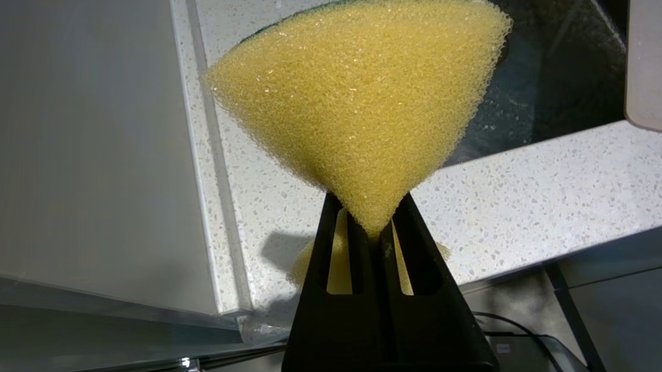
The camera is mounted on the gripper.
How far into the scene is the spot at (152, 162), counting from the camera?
Roughly 22.6cm from the viewpoint.
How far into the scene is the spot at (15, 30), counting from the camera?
Roughly 14.0cm from the viewpoint.
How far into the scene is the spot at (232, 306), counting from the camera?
Roughly 26.8cm from the viewpoint.
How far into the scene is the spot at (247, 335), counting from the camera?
Roughly 29.6cm from the viewpoint.
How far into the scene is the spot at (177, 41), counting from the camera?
Roughly 34.7cm from the viewpoint.
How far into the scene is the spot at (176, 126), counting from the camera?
Roughly 28.0cm from the viewpoint.
